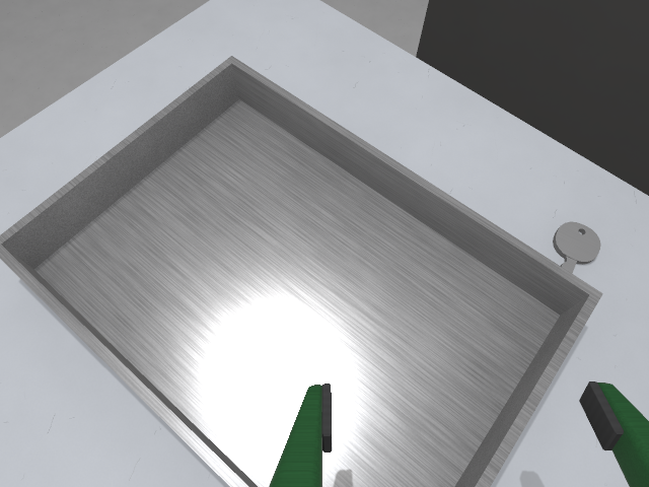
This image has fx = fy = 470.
<question>Calculate the distance from the point at (439,256) to the key at (576,245).</question>
<answer>7.8 centimeters.</answer>
<question>More than 50 centimeters between the camera and the key at (576,245)? Answer yes or no.</question>
<answer>No.</answer>
<question>Could you figure out which of the tray at (299,291) and the point at (432,483) is farther away?</question>
<answer>The tray at (299,291).</answer>
<question>Measure how much further back the point at (269,37) is relative to the point at (617,239).</question>
<answer>7.1 centimeters.</answer>
<question>Please report the distance between the lens and the point at (439,256).</question>
<answer>26.2 centimeters.</answer>
<question>How far is the point at (359,153) from me, looking through this camera?</question>
<answer>26.4 centimeters.</answer>
<question>I want to know how far the tray at (299,291) is from the point at (269,37).</question>
<answer>20.0 centimeters.</answer>
<question>Determine the distance from the point at (551,158) to the point at (506,118).</question>
<answer>4.0 centimeters.</answer>
